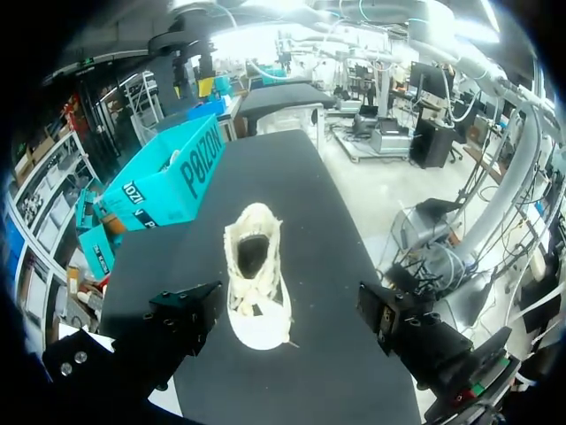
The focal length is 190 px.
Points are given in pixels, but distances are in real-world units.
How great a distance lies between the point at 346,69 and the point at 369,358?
3675mm

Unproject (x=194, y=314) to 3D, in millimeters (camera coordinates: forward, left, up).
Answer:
(68, 42, -44)

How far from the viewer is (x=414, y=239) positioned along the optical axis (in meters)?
0.842

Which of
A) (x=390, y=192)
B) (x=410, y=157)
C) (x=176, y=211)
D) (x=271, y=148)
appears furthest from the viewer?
(x=410, y=157)

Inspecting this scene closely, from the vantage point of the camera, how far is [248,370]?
0.215 meters

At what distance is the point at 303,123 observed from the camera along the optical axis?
1.283m

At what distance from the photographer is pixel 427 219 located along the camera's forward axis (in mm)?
842

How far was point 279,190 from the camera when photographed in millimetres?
507

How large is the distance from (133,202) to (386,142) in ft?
6.598

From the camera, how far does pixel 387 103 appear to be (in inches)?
60.40

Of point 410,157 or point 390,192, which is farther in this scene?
point 410,157

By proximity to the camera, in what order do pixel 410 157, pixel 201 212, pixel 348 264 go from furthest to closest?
pixel 410 157 > pixel 201 212 > pixel 348 264

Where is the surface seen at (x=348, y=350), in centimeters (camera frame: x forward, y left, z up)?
(22.5, -9.3, -20.7)

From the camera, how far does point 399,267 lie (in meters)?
0.883

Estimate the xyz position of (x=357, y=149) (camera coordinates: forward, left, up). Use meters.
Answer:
(1.890, -0.776, 0.749)

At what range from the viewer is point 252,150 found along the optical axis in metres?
0.706

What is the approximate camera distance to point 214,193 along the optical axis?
533 mm

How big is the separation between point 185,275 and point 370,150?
205.3 centimetres

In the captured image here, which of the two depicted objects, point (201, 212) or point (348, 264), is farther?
point (201, 212)

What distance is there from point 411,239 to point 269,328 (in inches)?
37.75

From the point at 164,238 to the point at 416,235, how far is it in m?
1.090

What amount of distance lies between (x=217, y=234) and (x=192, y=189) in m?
0.146

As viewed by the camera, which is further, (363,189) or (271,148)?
(363,189)
